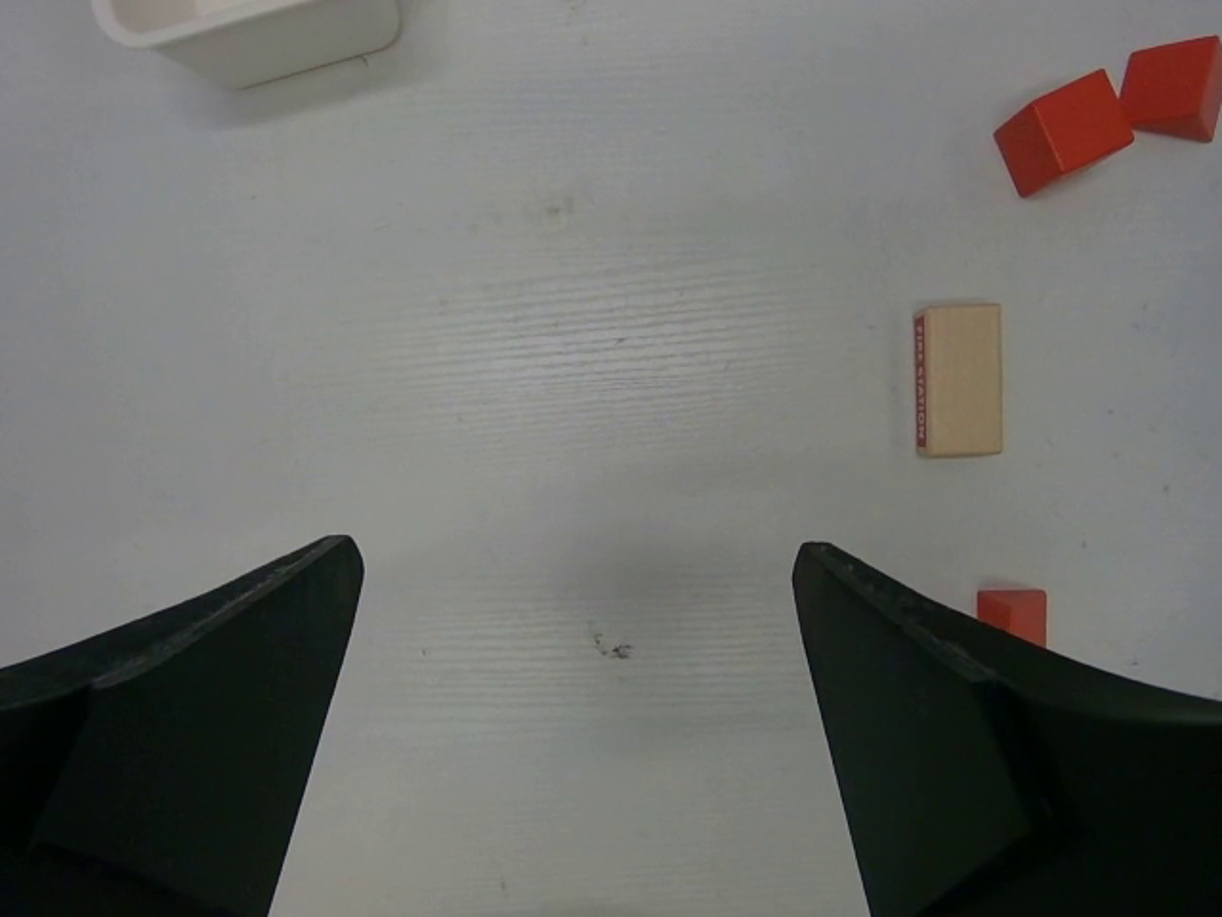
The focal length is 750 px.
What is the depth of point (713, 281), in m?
0.305
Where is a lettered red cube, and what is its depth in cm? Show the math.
Location: (1075, 125)
Edges: (1044, 96), (1080, 169)
Size in pixels = √((1080 − 1044)² + (169 − 96)²) = 81 px
Actual size ≈ 3.0 cm
Depth = focal length × actual size / size in pixels = 750 × 3.0 / 81 = 27.8 cm
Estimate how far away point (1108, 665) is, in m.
0.304
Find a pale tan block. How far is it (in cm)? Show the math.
Location: (957, 335)
Edges: (958, 304), (958, 455)
Size in pixels = 455 − 304 = 151 px
Actual size ≈ 5.9 cm
Depth = focal length × actual size / size in pixels = 750 × 5.9 / 151 = 29.3 cm
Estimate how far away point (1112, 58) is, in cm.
29.3
